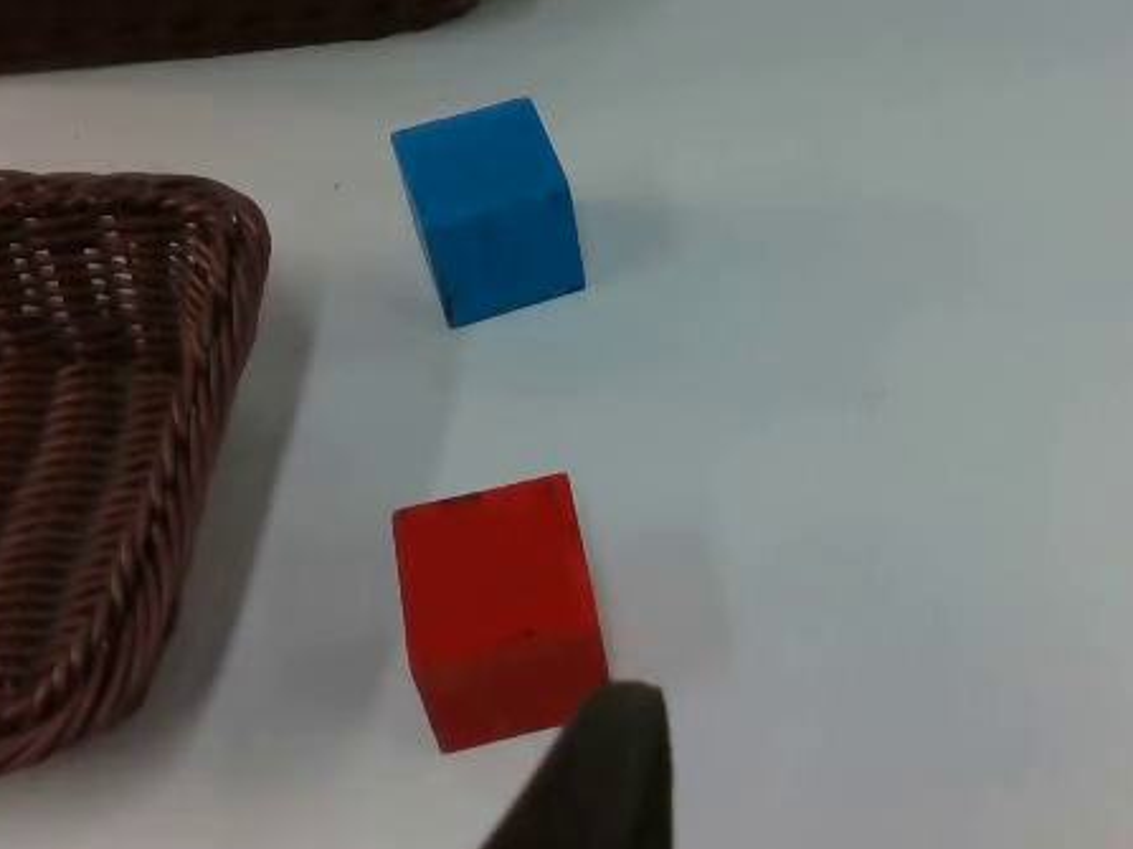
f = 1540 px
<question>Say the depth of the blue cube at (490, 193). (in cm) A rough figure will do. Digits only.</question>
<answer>48</answer>
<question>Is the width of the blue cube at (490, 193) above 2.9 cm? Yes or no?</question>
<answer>Yes</answer>
